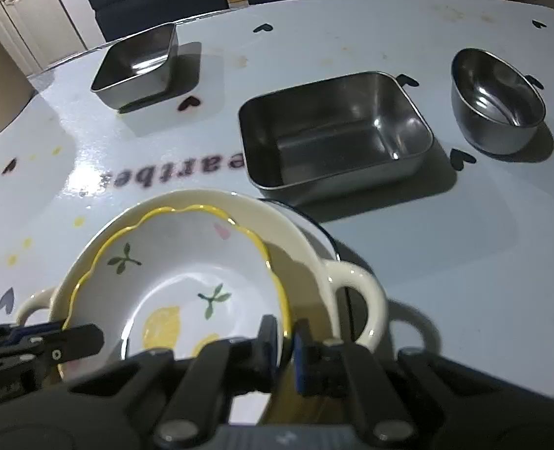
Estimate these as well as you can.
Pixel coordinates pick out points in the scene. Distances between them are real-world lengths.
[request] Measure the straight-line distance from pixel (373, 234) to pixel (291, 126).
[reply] ~125 millimetres
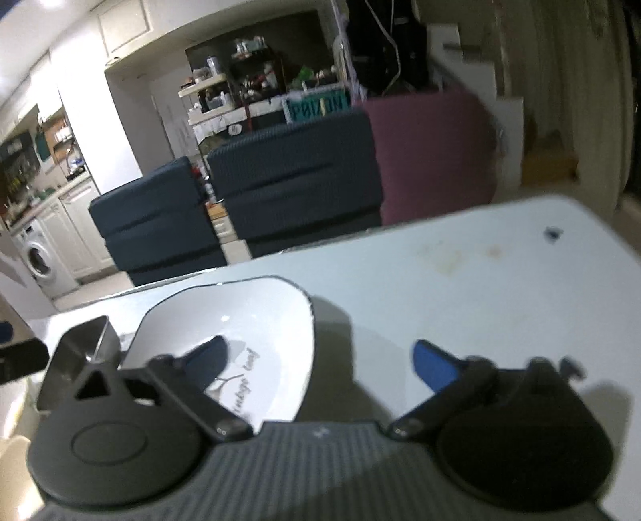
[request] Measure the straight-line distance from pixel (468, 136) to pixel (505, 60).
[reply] ~719 millimetres
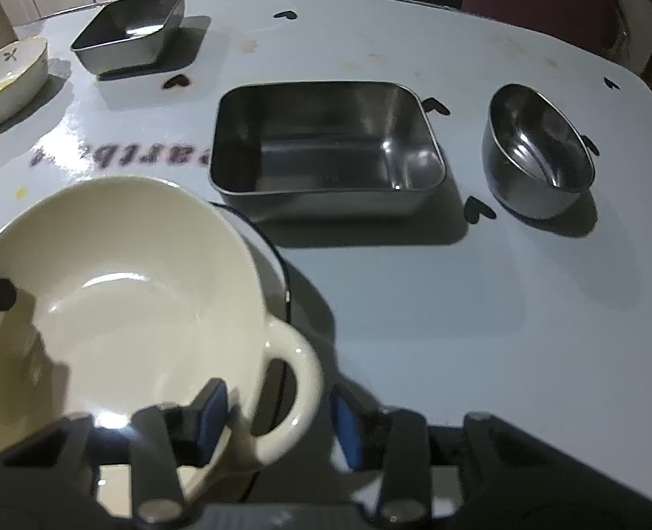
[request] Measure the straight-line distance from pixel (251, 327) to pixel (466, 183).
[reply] ~207 millimetres
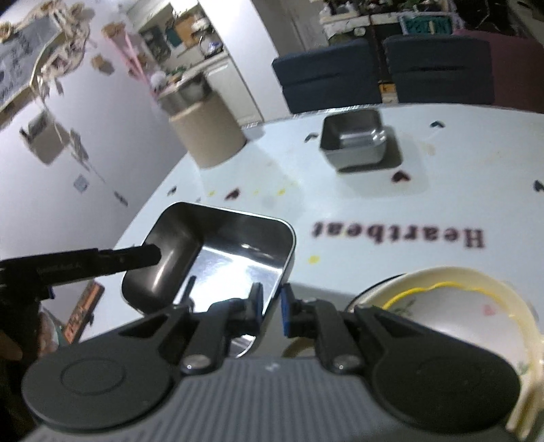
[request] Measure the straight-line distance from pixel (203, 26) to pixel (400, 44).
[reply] ~2007 millimetres
